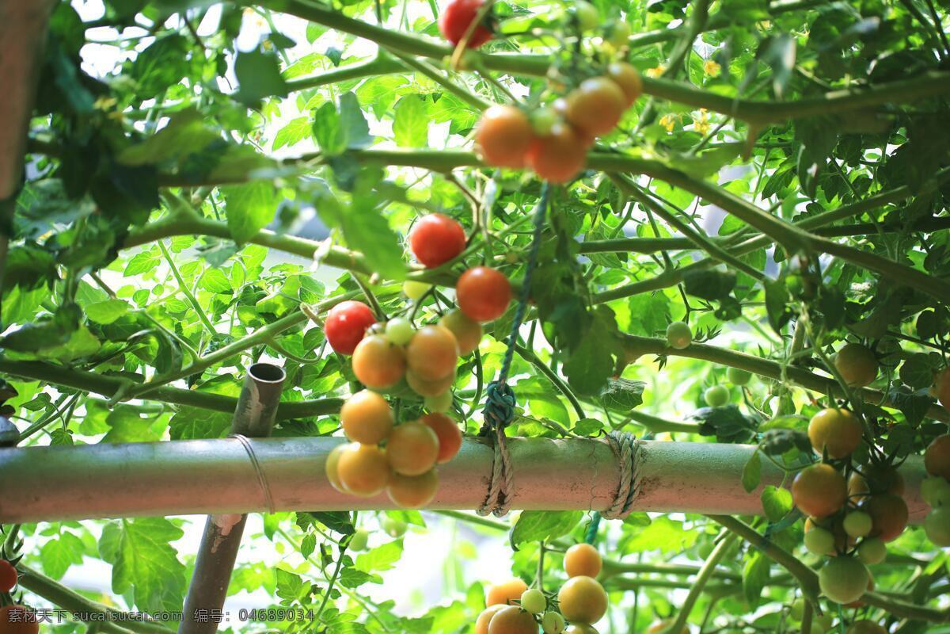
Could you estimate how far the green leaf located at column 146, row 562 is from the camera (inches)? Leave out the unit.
34.0
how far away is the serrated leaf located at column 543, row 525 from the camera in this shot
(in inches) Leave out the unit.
34.7
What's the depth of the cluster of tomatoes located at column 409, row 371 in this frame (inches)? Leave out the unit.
25.9
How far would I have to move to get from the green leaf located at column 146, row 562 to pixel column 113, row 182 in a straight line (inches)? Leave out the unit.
12.3
